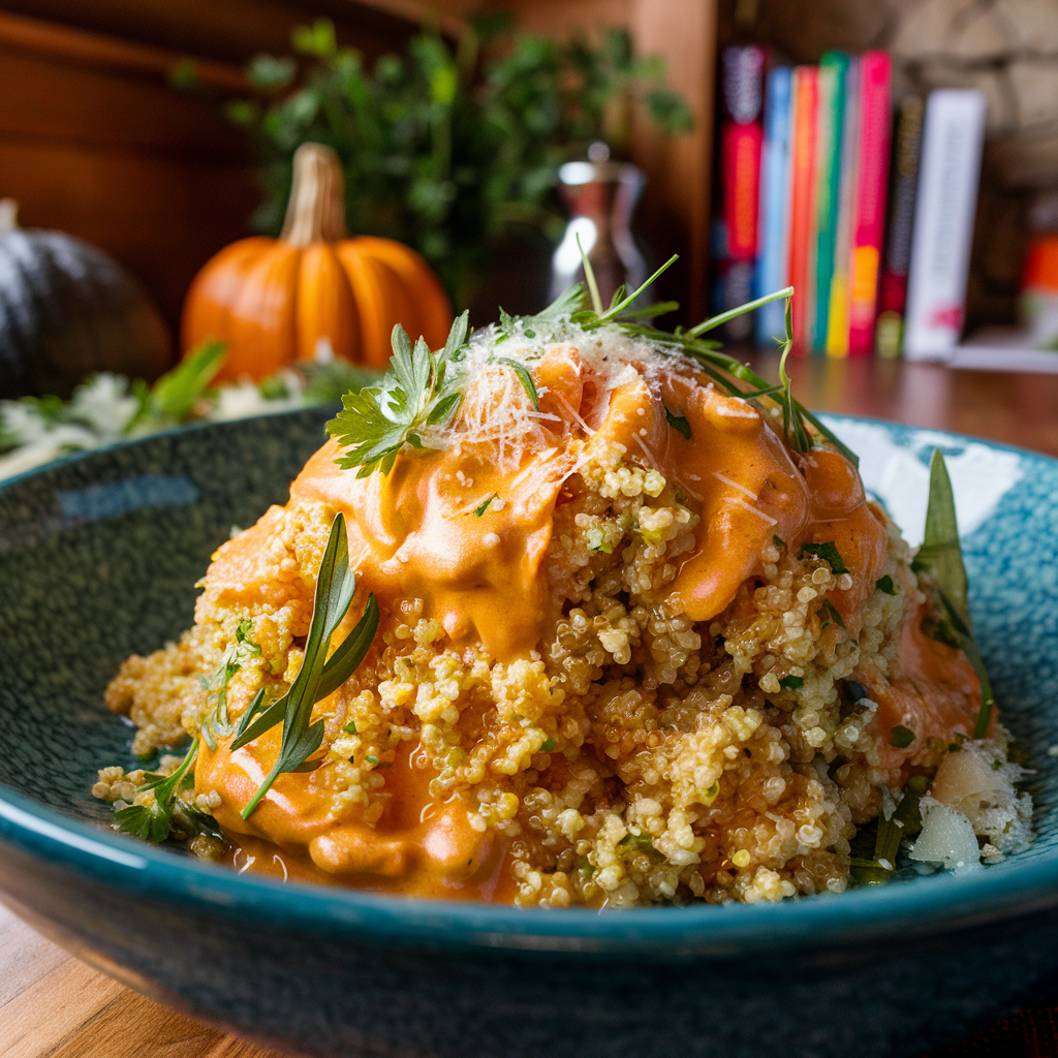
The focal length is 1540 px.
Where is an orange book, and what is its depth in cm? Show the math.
Position in the image: (804, 205)
Edges: (802, 354), (804, 67)
Size in the image = sqrt((804 - 802)^2 + (354 - 67)^2) = 287 px
Actual size: about 22.5 cm
Depth = focal length * actual size / size in the image = 1540 * 22.5 / 287 = 120.7 cm
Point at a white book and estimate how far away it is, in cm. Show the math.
Position in the image: (943, 221)
Edges: (927, 359), (959, 90)
Size in the image = sqrt((959 - 927)^2 + (359 - 90)^2) = 271 px
Actual size: about 21.0 cm
Depth = focal length * actual size / size in the image = 1540 * 21.0 / 271 = 119.3 cm
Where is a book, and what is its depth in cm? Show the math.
Position in the image: (870, 198)
Edges: (860, 354), (878, 52)
Size in the image = sqrt((878 - 860)^2 + (354 - 52)^2) = 303 px
Actual size: about 23.4 cm
Depth = focal length * actual size / size in the image = 1540 * 23.4 / 303 = 118.9 cm
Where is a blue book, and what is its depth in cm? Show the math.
Position in the image: (775, 207)
Edges: (768, 346), (779, 67)
Size in the image = sqrt((779 - 768)^2 + (346 - 67)^2) = 279 px
Actual size: about 22.0 cm
Depth = focal length * actual size / size in the image = 1540 * 22.0 / 279 = 121.4 cm
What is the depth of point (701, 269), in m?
1.237
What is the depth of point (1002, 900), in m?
0.526
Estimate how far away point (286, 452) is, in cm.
73.7
